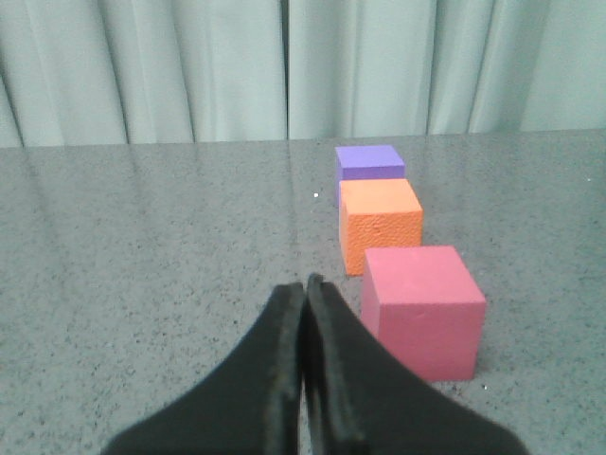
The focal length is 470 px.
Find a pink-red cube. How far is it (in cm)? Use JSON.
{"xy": [423, 303], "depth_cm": 26.2}
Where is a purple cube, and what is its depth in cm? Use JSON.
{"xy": [358, 161], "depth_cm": 45.4}
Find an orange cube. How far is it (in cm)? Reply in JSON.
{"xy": [380, 210], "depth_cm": 36.4}
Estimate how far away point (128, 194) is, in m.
0.53
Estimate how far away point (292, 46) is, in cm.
62.9
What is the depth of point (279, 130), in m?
0.69
